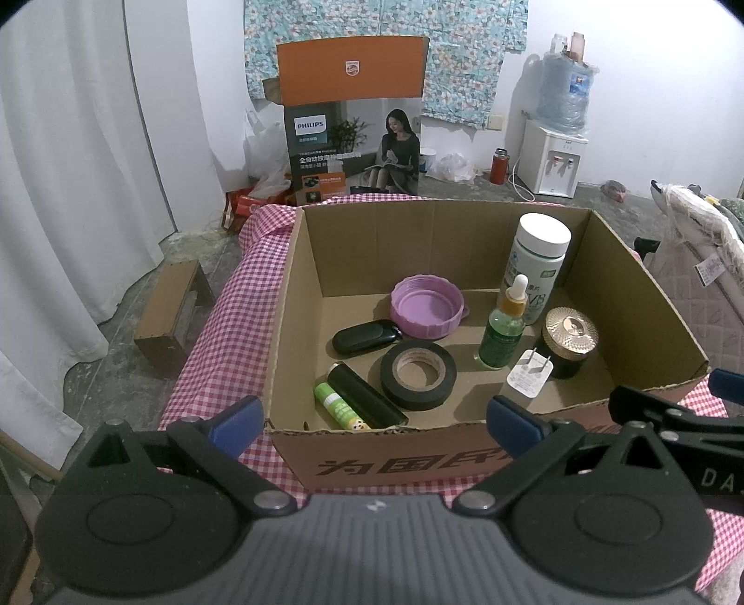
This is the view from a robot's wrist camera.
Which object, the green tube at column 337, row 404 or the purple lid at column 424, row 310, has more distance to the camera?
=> purple lid
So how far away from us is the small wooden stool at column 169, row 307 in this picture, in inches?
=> 31.2
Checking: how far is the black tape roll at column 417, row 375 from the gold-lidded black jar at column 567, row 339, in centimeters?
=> 14.3
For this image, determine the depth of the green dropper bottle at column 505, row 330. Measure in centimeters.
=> 28.0
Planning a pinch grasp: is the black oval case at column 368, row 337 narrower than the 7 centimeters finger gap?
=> yes
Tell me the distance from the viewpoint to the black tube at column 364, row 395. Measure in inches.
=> 11.0
